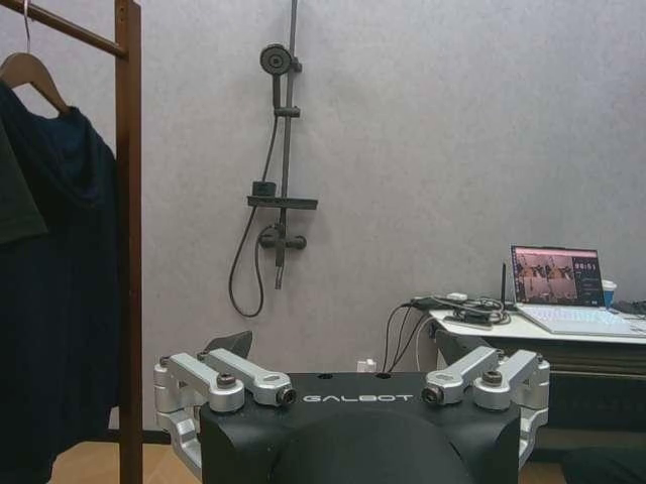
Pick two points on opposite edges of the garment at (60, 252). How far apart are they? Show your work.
True size ~ 65.2 cm
Edge pixels: (60, 116), (60, 452)
Size in pixels = 452 - 116 = 336 px
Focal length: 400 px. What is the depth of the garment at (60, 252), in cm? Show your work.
Distance from the camera = focal length * true size / size in pixels = 400 * 65.2 / 336 = 77.6 cm
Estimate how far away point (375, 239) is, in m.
1.712
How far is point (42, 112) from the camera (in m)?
1.621
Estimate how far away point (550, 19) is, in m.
1.635
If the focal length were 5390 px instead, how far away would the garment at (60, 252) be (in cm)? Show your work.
Distance from the camera = focal length * true size / size in pixels = 5390 * 65.2 / 336 = 1045.9 cm
